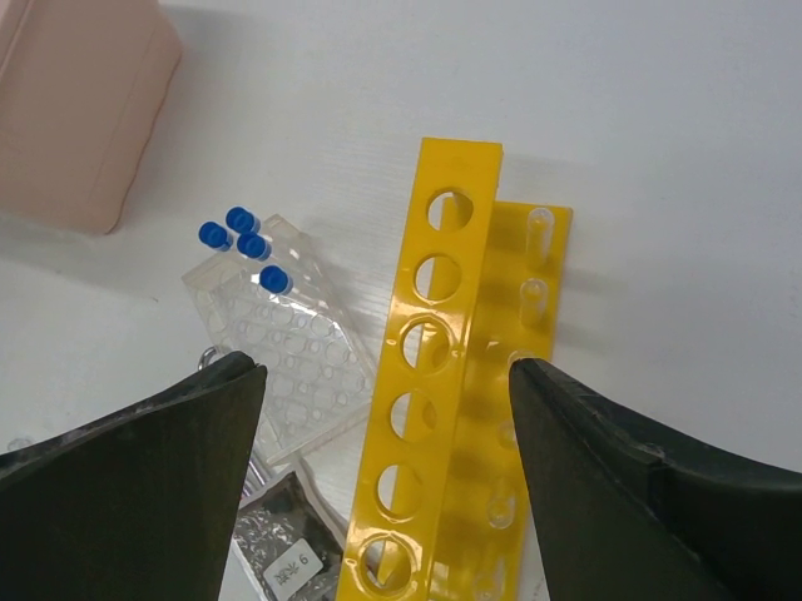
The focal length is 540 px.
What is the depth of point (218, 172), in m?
0.391
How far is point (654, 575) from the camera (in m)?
0.069
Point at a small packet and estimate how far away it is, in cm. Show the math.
Location: (288, 537)
Edge pixels: (246, 570), (335, 515)
Size in the image = sqrt((335 - 246)^2 + (570 - 515)^2) = 105 px
True size: about 5.8 cm
Depth = focal length * true size / size in the image = 540 * 5.8 / 105 = 29.8 cm
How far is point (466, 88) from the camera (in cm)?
35.9
